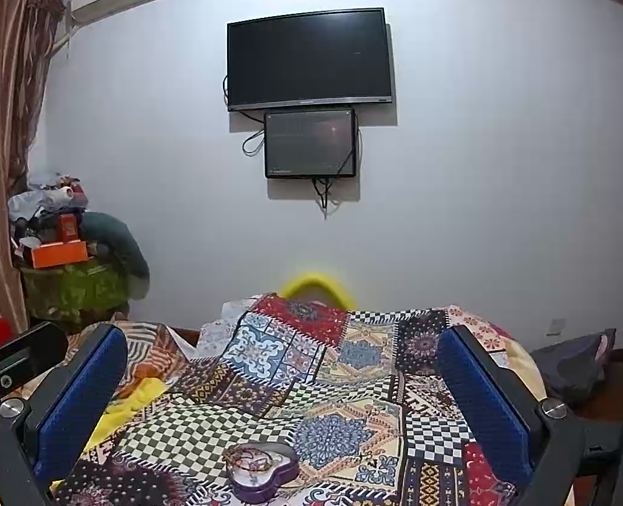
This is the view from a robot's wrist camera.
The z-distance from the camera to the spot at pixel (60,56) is 6 ft.
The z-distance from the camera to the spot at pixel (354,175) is 5 ft.
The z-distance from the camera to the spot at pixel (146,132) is 6 ft.
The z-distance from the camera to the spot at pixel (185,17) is 5 ft.
